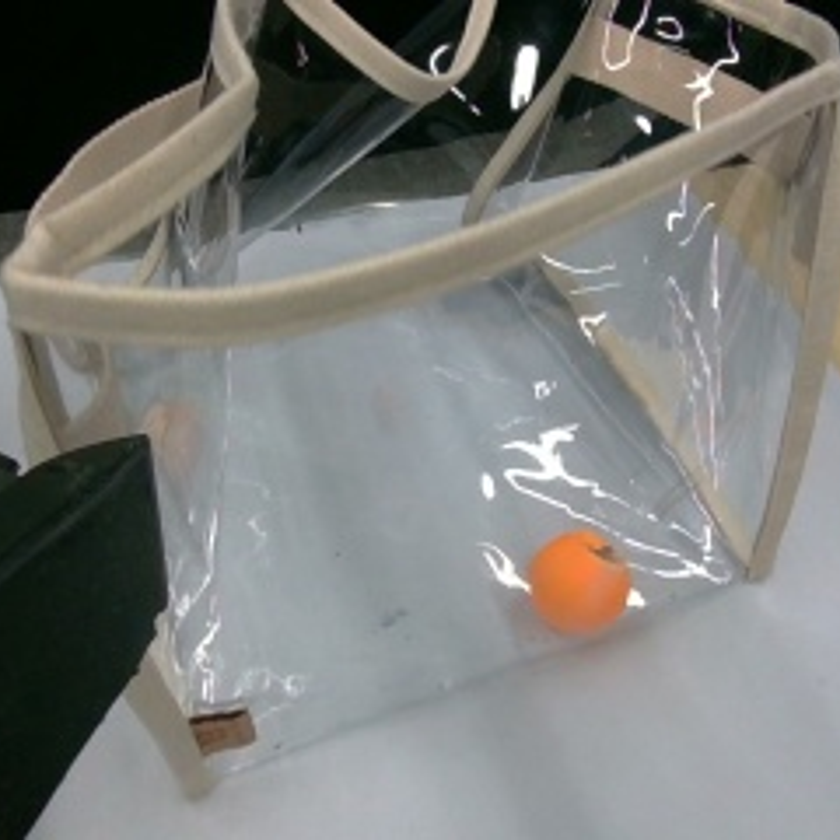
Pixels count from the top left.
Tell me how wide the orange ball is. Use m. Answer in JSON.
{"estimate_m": 0.039}
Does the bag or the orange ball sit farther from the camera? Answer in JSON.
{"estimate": "bag"}
